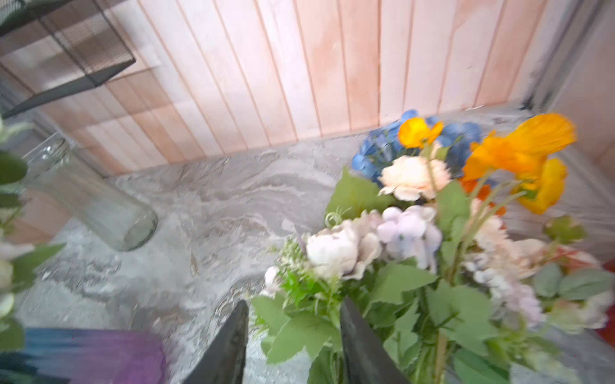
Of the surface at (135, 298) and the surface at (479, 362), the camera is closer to the surface at (479, 362).
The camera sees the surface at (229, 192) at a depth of 503 millimetres.
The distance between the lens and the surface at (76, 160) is 380 millimetres.
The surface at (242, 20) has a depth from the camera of 404 millimetres.
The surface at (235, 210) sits 461 millimetres from the camera.
